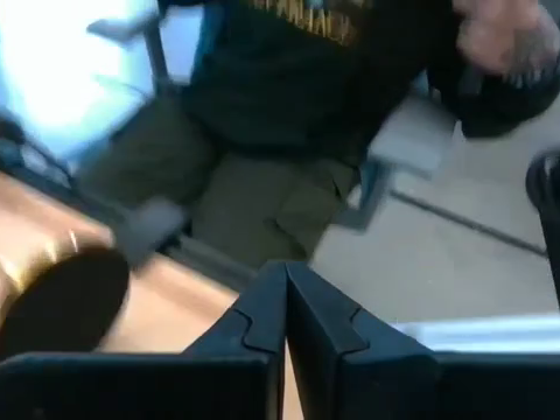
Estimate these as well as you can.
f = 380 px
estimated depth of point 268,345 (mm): 61
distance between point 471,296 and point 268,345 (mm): 1525
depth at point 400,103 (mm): 656
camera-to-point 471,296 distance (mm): 1393
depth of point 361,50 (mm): 599
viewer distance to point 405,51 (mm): 594
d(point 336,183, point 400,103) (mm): 176
